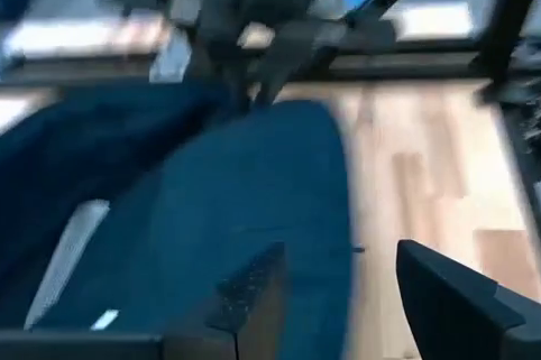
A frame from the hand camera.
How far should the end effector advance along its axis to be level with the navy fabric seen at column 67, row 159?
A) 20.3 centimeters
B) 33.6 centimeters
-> A)
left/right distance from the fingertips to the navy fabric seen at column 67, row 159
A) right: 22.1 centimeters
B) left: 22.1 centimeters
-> B)
